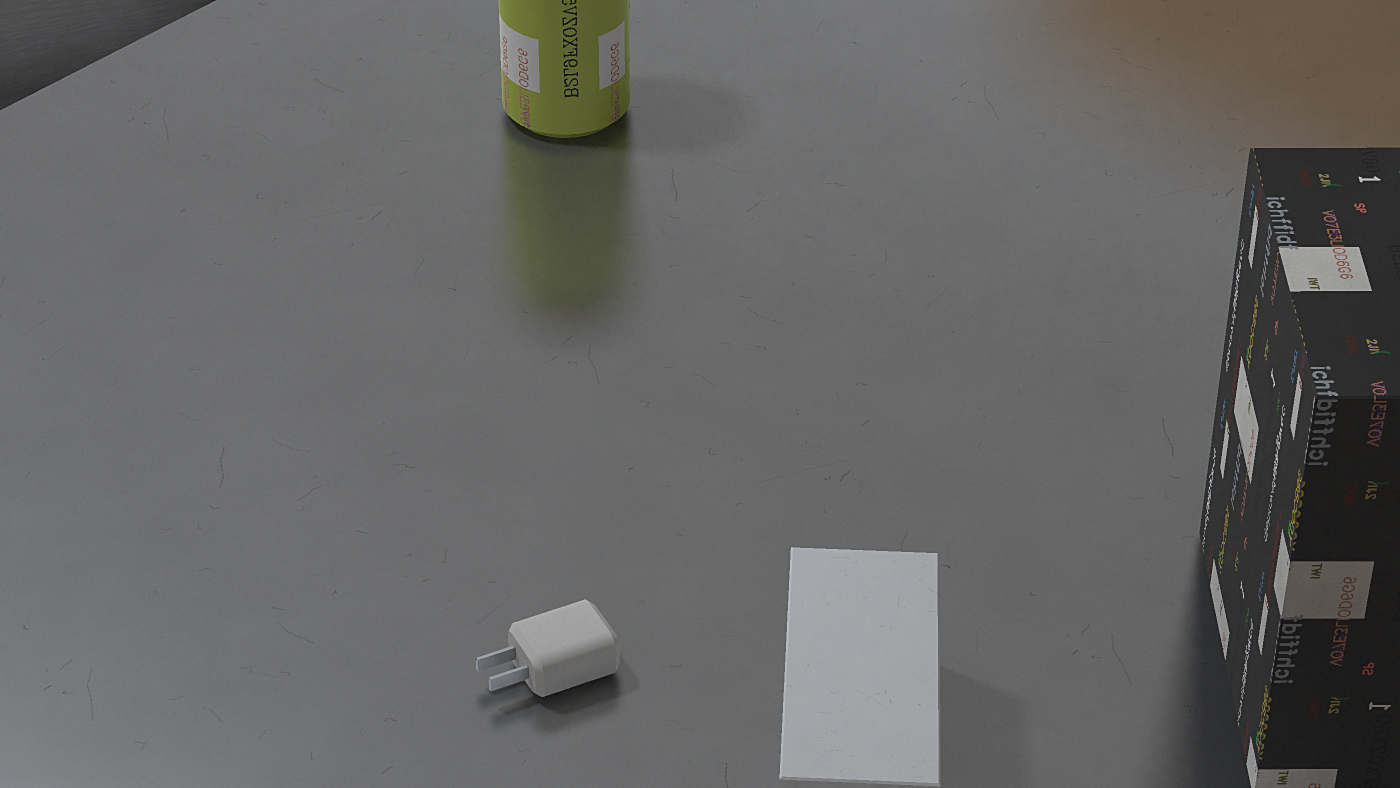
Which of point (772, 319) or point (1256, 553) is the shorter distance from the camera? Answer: Point (1256, 553).
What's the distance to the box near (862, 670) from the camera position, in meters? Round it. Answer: 1.2m.
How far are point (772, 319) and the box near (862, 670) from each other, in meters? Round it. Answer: 0.3m.
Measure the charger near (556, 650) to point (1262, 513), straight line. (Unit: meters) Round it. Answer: 0.3m.
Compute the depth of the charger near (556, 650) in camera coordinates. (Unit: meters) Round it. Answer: 1.3m.
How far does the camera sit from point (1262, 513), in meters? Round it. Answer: 1.2m.
